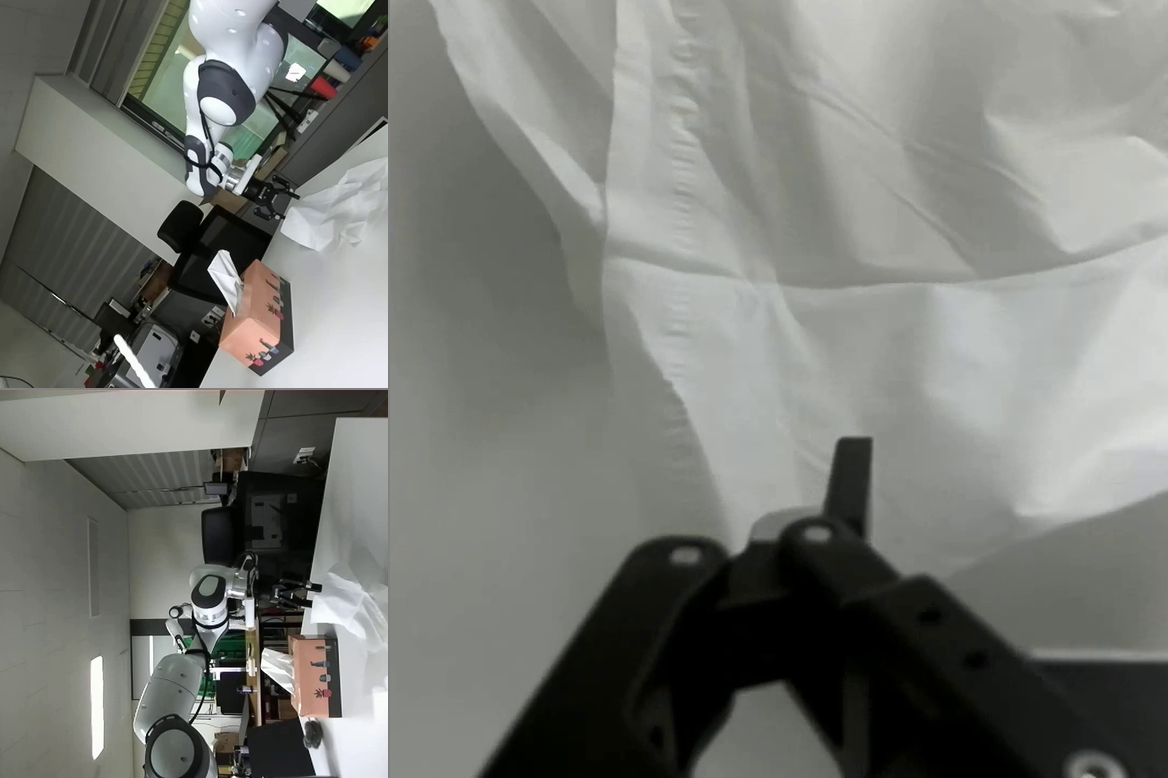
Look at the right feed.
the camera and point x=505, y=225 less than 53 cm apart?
yes

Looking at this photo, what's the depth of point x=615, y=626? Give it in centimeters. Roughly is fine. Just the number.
10

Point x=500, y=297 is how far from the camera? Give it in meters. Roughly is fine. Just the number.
0.31

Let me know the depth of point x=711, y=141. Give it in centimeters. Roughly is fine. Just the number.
20

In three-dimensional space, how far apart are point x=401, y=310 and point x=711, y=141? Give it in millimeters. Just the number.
169

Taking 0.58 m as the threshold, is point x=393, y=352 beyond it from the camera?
no

